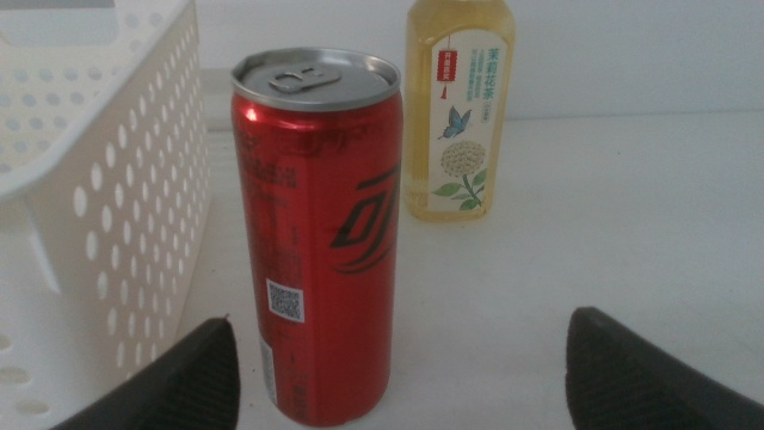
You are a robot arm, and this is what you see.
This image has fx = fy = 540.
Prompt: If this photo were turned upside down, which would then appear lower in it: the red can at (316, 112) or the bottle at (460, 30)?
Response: the bottle

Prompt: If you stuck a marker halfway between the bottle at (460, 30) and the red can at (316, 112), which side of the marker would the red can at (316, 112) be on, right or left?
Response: left

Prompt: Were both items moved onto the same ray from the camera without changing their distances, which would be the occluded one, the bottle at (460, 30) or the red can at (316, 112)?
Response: the bottle

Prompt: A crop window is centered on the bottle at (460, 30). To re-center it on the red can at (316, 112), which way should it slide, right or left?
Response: left

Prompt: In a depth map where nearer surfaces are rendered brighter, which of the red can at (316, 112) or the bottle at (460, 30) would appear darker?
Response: the bottle

